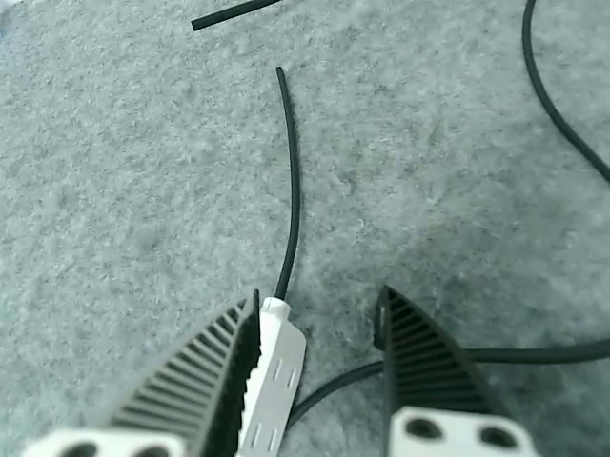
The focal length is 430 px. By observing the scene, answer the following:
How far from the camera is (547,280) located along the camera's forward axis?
0.17m

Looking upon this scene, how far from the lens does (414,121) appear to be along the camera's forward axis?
0.692ft

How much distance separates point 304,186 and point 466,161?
3.05 inches

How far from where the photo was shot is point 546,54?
20.2cm

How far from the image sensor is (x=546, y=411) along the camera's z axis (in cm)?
15.7

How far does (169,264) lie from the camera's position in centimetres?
23.5

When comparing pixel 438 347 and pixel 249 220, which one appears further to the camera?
pixel 249 220

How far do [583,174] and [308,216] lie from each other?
12.0 cm

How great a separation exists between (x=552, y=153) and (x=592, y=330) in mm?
74

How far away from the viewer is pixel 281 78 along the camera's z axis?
0.794ft

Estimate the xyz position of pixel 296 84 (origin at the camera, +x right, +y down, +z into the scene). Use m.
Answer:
(0.000, -0.080, 0.240)

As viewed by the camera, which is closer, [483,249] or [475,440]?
[475,440]

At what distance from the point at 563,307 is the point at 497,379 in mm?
40

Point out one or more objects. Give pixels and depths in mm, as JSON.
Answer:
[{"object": "white outlet socket", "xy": [274, 366], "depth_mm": 164}]

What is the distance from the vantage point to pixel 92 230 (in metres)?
0.26

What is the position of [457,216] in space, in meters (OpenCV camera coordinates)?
(0.071, -0.005, 0.191)

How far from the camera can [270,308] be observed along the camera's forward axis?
0.551 ft
